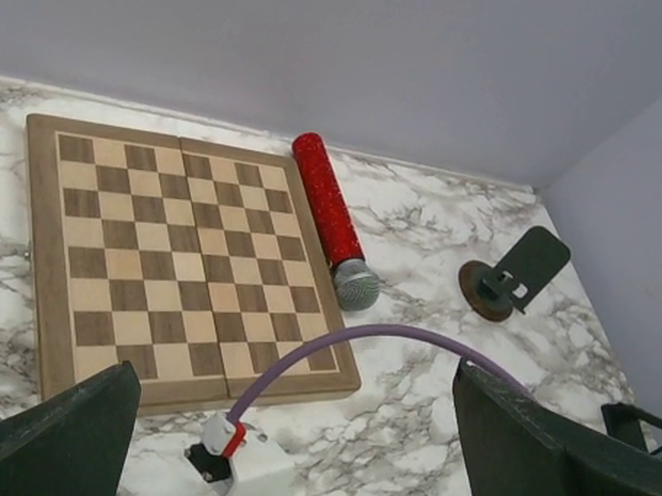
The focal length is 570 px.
After a horizontal flip of this frame, like a selfie preview, where would the wooden chessboard at <176, 265> appear: left or right?
Answer:
right
If you kept only the pixel columns with index above width / 2, would the part of the wooden chessboard at <176, 265> still be visible?
Answer:
no
